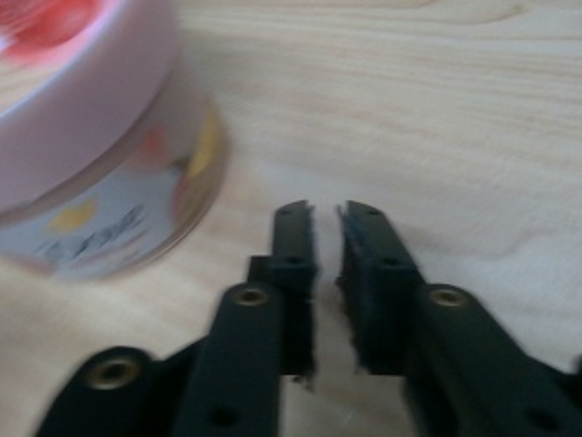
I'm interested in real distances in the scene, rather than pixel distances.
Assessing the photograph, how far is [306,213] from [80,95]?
0.054 m

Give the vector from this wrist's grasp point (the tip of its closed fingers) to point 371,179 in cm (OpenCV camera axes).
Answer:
(2.0, -2.0, 2.2)

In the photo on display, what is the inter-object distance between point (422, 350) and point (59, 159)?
7.9 centimetres

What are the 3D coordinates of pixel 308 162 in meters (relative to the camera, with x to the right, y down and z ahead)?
(0.006, -0.020, 0.140)

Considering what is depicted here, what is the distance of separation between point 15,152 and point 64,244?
34mm

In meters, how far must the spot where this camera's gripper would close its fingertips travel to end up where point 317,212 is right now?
0.021

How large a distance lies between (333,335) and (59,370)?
0.085 meters

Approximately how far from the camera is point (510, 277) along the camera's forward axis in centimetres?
11.5

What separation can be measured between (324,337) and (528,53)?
0.423ft

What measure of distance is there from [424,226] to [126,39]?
0.316 ft

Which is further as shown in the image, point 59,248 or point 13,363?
point 13,363

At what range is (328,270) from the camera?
123 mm

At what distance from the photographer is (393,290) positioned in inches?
2.97

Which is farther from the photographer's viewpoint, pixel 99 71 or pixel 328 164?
pixel 328 164

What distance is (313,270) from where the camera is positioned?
7.6 centimetres

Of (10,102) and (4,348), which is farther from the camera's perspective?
(4,348)

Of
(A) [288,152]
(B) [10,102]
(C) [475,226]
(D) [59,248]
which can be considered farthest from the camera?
(A) [288,152]

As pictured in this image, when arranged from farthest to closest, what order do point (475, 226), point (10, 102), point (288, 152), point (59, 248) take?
point (288, 152) → point (475, 226) → point (59, 248) → point (10, 102)

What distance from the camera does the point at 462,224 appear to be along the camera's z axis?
123 millimetres

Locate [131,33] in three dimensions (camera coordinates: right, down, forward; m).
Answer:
(-0.033, -0.038, 0.080)

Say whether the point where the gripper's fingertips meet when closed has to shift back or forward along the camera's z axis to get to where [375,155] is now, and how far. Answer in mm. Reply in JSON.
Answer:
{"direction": "forward", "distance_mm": 25}

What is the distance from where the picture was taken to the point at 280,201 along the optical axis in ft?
0.445

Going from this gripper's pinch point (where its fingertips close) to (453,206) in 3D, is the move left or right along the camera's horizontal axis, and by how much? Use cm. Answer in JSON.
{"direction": "right", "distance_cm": 4.4}

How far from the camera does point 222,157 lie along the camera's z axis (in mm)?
142

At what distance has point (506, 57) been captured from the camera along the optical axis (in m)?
0.148

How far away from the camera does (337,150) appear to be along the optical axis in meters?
0.141

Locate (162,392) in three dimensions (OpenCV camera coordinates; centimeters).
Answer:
(-2.0, 2.7, 6.0)
